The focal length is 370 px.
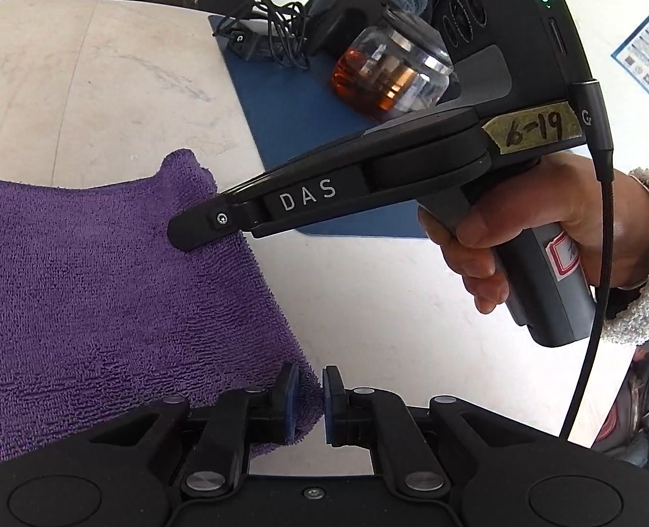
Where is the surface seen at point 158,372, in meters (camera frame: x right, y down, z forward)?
(-0.069, 0.045, 0.140)

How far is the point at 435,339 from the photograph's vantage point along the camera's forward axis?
0.27 metres

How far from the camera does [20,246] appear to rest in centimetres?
12.3

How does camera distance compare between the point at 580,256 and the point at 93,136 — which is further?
the point at 93,136

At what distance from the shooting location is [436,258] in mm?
333

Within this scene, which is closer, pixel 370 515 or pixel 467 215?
pixel 370 515

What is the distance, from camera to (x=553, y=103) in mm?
98

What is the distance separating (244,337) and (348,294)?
3.87 inches

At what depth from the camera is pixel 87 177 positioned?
0.19 m

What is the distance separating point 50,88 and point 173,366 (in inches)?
9.80

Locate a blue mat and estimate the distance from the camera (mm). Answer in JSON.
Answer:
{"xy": [294, 119], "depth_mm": 343}

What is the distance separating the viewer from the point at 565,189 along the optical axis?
12.4 cm

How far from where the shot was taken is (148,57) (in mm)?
293

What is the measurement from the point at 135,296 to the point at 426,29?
399 millimetres

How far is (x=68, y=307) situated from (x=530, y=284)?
205mm

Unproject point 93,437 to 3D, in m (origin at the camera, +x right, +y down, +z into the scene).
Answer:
(-0.051, 0.038, 0.064)

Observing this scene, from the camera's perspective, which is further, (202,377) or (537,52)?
(202,377)

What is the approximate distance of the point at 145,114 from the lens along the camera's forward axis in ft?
0.81
